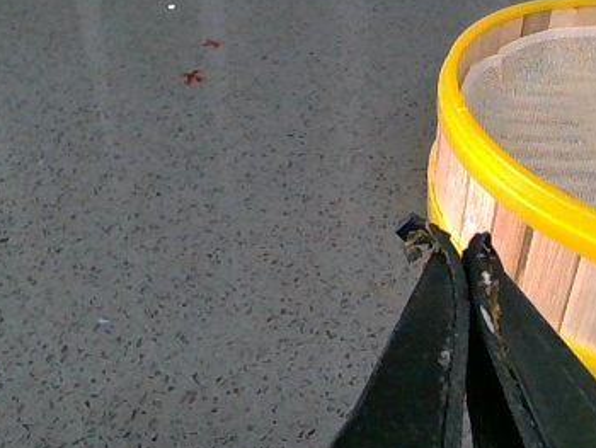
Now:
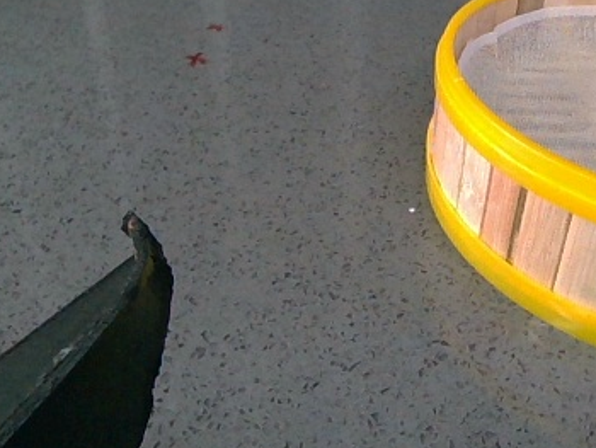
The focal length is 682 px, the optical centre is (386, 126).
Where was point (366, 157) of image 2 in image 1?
[366, 183]
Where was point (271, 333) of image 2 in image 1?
[265, 375]
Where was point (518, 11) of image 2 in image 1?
[523, 32]
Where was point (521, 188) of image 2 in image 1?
[527, 226]
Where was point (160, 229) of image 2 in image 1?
[152, 260]
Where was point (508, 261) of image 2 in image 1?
hidden
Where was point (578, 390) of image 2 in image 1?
hidden
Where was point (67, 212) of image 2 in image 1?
[55, 241]
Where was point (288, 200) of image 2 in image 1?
[285, 229]
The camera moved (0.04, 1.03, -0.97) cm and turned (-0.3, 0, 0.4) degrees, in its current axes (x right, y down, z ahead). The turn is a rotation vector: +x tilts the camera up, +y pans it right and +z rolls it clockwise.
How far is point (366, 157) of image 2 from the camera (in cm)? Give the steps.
Same point in image 1: (366, 183)
Lens distortion: small
With the camera's turn undone = (366, 183) rotated by (0.3, 0, -0.4) degrees = (366, 180)
Shift in y = 180 - 157 = 23 px
Pixels from centre = 180 - 126 = 54 px
Depth = (focal length × move down - pixels from centre × move ahead) / shift = (682 × 1.03 - 54 × (-0.97)) / 23 = (702.46 - (-52.38)) / 23 = 754.84 / 23 = 32.8 cm
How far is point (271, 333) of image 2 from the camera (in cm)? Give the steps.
Same point in image 1: (265, 375)
Lens distortion: small
With the camera's turn undone = (265, 375) rotated by (0.3, 0, -0.4) degrees = (267, 372)
Shift in y = 372 - 333 = 39 px
Pixels from centre = 372 - 126 = 246 px
Depth = (focal length × move down - pixels from centre × move ahead) / shift = (682 × 1.03 - 246 × (-0.97)) / 39 = (702.46 - (-238.62)) / 39 = 941.08 / 39 = 24.1 cm
